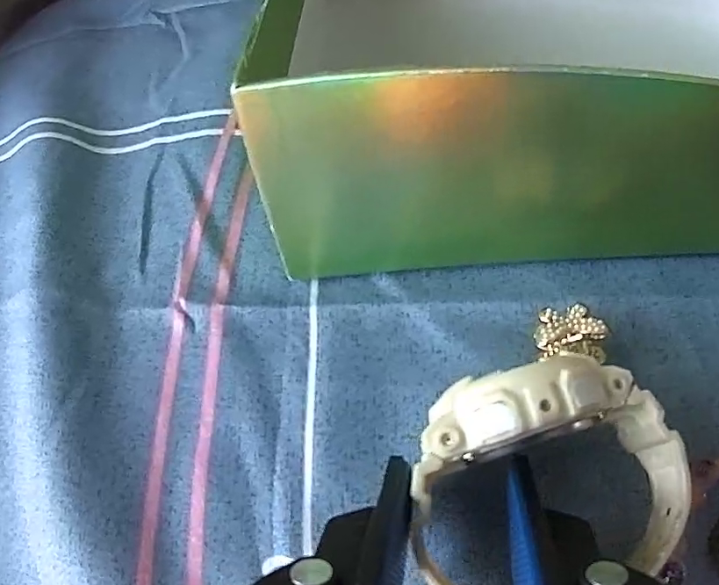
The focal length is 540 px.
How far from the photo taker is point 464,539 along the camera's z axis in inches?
4.80

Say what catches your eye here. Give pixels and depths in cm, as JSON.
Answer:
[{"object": "green box", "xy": [543, 182], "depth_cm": 13.5}, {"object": "blue cloth", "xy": [17, 349], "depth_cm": 17.0}, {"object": "small gold brooch", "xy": [571, 331], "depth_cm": 13.9}, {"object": "cream watch", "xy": [548, 410], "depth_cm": 9.9}]

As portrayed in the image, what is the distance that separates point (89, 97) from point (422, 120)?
229 mm

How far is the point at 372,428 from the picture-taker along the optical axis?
0.143m

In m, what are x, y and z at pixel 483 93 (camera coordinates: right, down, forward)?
(0.026, -0.045, 0.113)

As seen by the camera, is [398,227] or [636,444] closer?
[636,444]

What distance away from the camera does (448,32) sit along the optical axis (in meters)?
0.250

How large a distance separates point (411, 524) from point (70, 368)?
125 millimetres

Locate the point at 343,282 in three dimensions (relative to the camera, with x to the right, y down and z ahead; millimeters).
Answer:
(-5, -3, 171)

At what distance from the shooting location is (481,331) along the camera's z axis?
155 mm

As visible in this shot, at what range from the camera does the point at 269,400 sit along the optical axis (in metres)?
0.151

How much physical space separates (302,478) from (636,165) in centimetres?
12.2

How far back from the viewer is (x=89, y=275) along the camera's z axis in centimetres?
18.5

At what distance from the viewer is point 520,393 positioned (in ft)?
0.331

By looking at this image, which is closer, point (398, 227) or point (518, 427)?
point (518, 427)

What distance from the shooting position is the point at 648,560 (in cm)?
9.7

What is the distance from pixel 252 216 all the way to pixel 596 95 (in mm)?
125

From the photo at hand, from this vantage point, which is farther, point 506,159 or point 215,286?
point 215,286
